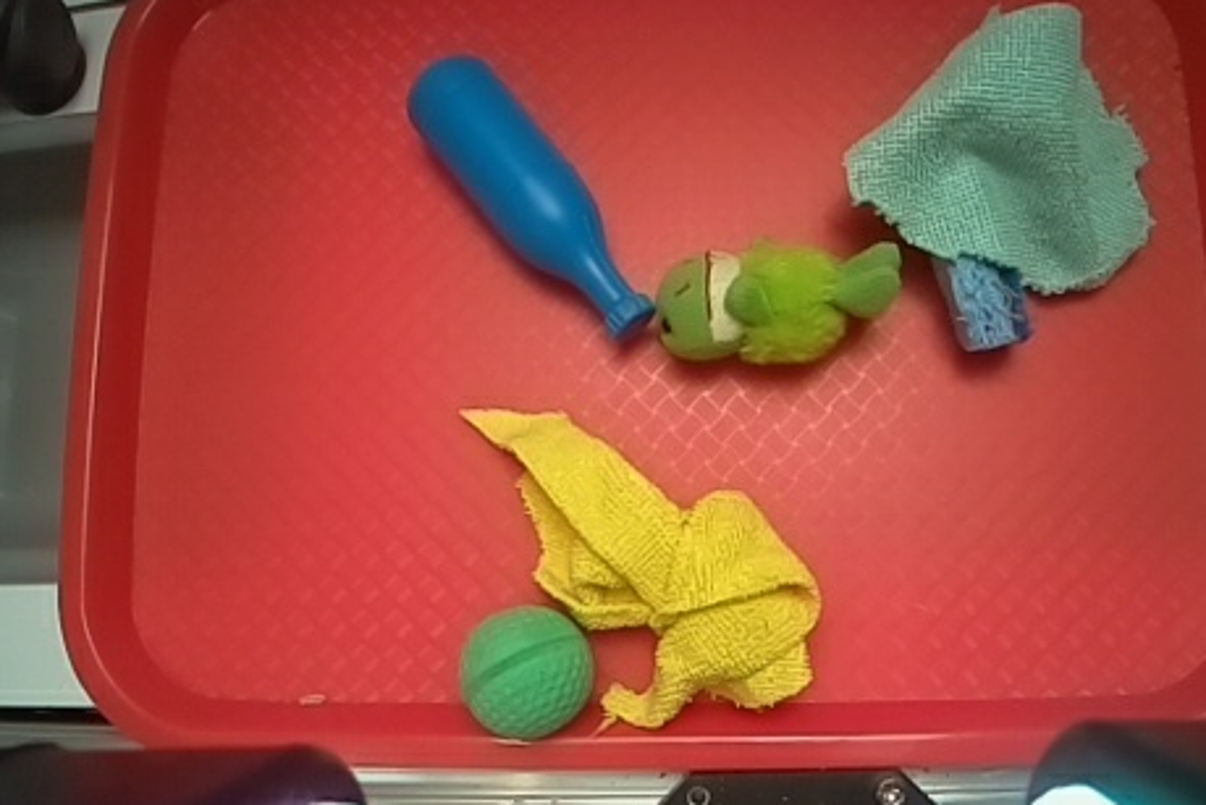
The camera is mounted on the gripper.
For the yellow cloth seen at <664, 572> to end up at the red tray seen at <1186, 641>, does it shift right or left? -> Right.
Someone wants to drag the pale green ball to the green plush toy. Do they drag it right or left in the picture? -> Right.
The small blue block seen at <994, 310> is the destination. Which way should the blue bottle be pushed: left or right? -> Right.
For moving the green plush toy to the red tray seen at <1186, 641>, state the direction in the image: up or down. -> Down.
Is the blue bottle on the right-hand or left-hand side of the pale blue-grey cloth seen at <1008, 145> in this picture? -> Left.
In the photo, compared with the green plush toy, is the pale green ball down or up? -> Down.
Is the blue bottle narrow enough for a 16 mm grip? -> No.
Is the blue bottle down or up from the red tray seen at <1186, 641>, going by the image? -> Up.
